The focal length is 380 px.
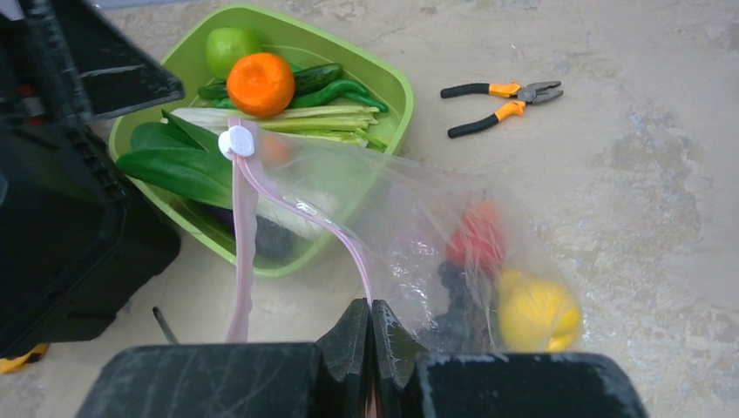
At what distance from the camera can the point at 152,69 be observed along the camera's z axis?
24.0 cm

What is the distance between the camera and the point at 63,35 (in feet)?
0.644

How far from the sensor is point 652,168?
40.5 cm

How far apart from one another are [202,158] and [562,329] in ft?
1.249

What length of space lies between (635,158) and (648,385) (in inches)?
9.16

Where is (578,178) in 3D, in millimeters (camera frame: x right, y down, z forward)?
(226, -40, 420)

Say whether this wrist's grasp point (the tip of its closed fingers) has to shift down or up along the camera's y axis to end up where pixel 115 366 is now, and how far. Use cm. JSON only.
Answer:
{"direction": "up", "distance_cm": 2.3}

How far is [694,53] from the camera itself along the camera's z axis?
43.5 cm

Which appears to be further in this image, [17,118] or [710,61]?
[710,61]

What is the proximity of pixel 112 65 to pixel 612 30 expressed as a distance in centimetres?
53.3

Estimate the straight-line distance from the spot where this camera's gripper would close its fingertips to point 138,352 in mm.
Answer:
117

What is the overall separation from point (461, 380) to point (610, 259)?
16.76 inches

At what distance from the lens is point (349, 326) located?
0.345 ft

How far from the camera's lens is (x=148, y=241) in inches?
17.41

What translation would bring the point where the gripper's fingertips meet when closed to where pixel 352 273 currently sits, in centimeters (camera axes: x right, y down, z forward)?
(-2.5, 3.4, 29.8)

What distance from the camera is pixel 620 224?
0.395m

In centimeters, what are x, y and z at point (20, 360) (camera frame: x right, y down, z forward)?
(-45.8, 18.9, 48.2)

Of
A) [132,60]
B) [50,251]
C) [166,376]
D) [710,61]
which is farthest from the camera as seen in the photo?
[710,61]

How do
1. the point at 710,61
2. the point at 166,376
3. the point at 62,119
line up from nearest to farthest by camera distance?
1. the point at 166,376
2. the point at 62,119
3. the point at 710,61

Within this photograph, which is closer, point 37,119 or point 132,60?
point 37,119

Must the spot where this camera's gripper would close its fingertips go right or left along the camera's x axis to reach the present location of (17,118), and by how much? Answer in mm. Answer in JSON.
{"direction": "left", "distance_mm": 188}

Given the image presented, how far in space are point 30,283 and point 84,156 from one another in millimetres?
152

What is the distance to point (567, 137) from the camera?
1.432ft

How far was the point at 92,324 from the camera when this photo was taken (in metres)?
0.461

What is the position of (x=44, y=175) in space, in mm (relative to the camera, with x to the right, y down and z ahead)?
(-317, -36, 356)

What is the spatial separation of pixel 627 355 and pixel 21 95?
492mm
